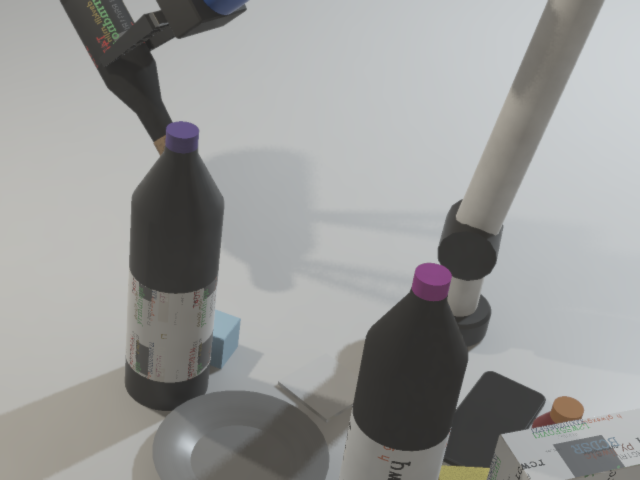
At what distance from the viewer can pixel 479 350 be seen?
139.0cm

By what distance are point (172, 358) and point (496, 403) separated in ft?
1.168

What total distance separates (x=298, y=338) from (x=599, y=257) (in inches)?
17.49

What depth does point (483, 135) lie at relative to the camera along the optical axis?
1790 mm

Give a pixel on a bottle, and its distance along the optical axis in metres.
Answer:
(407, 386), 0.986 metres

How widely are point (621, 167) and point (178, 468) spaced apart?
0.885 meters

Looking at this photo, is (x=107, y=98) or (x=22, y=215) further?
(x=107, y=98)

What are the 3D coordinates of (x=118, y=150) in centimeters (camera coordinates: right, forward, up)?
(-27.2, 163.8, 12.1)

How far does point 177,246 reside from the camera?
112.8 cm

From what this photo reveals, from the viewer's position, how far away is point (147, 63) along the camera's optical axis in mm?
1301

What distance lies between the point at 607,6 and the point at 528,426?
1173 mm

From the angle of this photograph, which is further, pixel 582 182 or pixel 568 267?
pixel 582 182

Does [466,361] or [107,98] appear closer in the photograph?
[466,361]

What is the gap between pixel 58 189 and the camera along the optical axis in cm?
154.7

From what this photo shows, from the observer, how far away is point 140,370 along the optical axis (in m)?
1.228

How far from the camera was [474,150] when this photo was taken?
175.2 centimetres

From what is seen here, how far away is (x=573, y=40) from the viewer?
3.831 feet

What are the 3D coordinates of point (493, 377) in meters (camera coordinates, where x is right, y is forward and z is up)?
(0.192, 1.342, -0.152)
